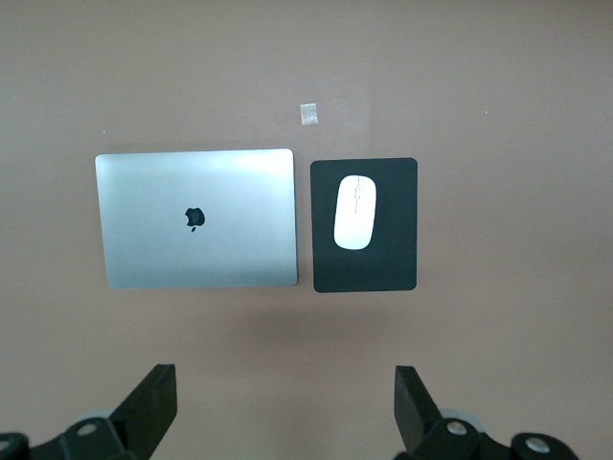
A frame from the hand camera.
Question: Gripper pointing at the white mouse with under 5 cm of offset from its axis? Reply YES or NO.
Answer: NO.

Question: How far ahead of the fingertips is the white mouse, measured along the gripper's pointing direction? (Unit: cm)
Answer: ~41.3 cm.

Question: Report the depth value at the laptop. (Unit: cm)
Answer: ~56.9 cm.

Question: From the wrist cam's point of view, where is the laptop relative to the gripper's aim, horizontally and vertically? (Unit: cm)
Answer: Left: 16.9 cm; up: 4.8 cm.

